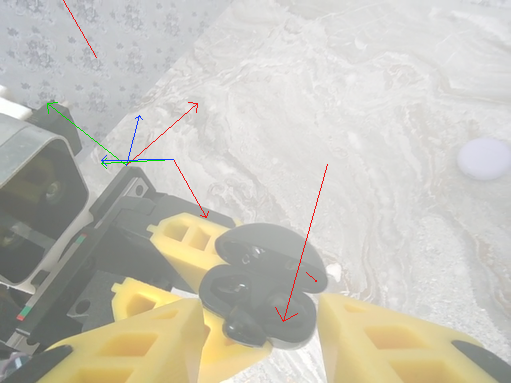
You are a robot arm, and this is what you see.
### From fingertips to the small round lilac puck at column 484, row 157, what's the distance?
roughly 355 mm

